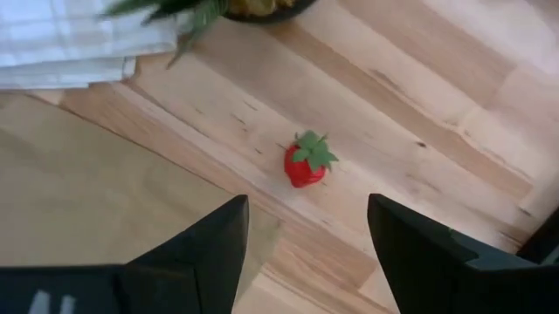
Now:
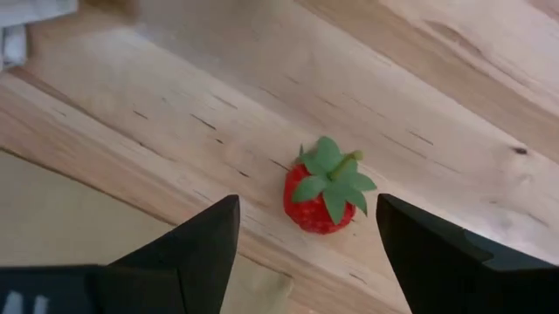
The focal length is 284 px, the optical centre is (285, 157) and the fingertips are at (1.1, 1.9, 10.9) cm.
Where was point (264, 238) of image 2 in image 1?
[268, 194]
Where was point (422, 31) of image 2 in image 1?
[366, 74]
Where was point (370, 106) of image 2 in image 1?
[337, 113]
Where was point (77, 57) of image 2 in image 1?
[165, 76]
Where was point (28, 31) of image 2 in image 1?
[137, 60]
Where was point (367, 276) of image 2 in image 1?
[332, 222]
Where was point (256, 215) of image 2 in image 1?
[264, 179]
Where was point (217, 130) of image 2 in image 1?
[245, 124]
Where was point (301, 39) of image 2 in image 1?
[298, 73]
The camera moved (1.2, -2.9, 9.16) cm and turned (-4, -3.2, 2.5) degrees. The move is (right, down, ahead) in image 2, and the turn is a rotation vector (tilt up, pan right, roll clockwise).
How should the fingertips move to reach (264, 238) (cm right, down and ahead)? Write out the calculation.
In image 1: (268, 194)
Lens distortion: small
Corrected for the turn = (268, 194) rotated by (4, 3.2, -2.5) degrees = (285, 174)
Parallax in y = 174 - 238 = -64 px
Pixels from centre = 174 - 157 = 17 px
Depth = (focal length · move down - pixels from centre · move ahead) / parallax = (284 · (-2.9) - 17 · 9.16) / (-64) = (-823.6 - 155.72) / (-64) = -979.32 / (-64) = 15.3 cm
Right of the camera = (x - centre x) · depth / focal length = (264 - 285) · 15.3 / 284 = -1.1 cm
Down from the camera = (y - centre y) · depth / focal length = (238 - 157) · 15.3 / 284 = 4.4 cm
Offset = (right, down, depth) - fingertips = (-1.1, 4.4, 15.3) - (1.1, 1.9, 10.9) = (-2.2, 2.5, 4.4) cm
Would closing now pinch that exact spot? no
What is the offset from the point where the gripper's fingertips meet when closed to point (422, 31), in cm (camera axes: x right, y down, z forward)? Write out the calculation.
In image 1: (366, 74)
Lens distortion: small
Corrected for the turn = (366, 74) rotated by (4, 3.2, -2.5) degrees = (381, 46)
Parallax in x = 381 - 422 = -41 px
Pixels from centre = 381 - 285 = 96 px
Depth = (focal length · move right - pixels from centre · move ahead) / parallax = (284 · 1.2 - 96 · 9.16) / (-41) = (340.8 - 879.36) / (-41) = -538.56 / (-41) = 13.1 cm
Right of the camera = (x - centre x) · depth / focal length = (422 - 285) · 13.1 / 284 = 6.3 cm
Down from the camera = (y - centre y) · depth / focal length = (31 - 157) · 13.1 / 284 = -5.8 cm
Offset = (right, down, depth) - fingertips = (6.3, -5.8, 13.1) - (1.1, 1.9, 10.9) = (5.2, -7.7, 2.2) cm
Would closing now pinch that exact spot? no
